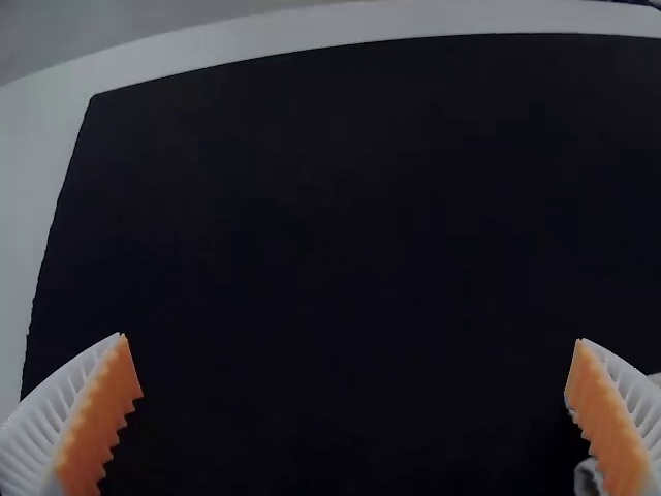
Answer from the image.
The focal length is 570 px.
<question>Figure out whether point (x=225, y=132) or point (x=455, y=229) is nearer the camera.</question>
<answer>point (x=455, y=229)</answer>
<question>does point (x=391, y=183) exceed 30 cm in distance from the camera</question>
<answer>Yes.</answer>
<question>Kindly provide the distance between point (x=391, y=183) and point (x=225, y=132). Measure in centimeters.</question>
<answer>I'd say 19.0 cm.</answer>
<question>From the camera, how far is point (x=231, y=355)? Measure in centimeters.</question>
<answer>It's about 33.8 cm away.</answer>
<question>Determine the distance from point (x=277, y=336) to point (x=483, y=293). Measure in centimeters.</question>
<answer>Roughly 13.7 cm in a straight line.</answer>
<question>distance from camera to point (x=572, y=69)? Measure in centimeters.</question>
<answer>66.6 cm.</answer>
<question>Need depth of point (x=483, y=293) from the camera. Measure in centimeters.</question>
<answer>Roughly 36.8 cm from the viewpoint.</answer>
